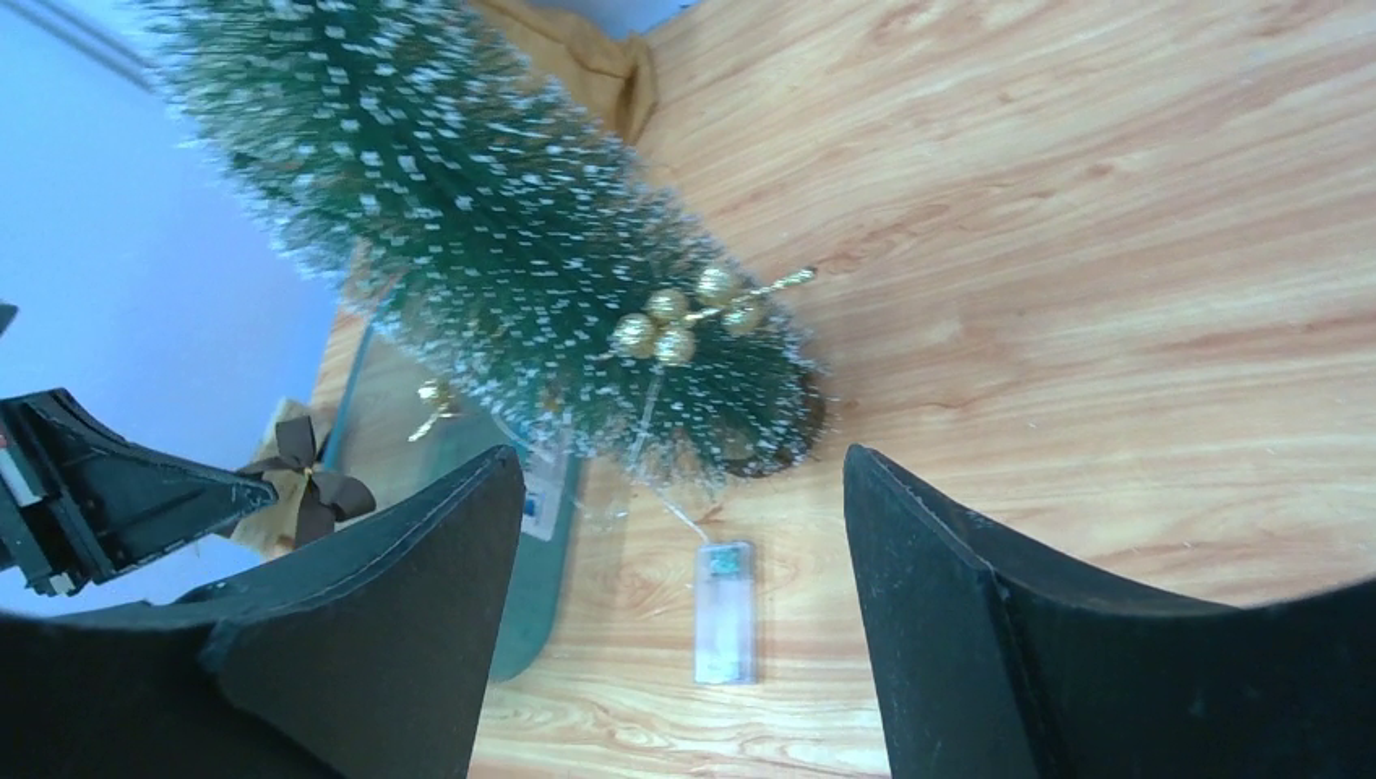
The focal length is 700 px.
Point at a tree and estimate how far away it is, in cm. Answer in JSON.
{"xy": [422, 163], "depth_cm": 16.7}
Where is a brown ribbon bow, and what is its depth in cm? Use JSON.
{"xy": [336, 499], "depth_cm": 41.5}
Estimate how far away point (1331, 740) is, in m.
0.040
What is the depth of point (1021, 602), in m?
0.070
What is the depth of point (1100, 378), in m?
0.333
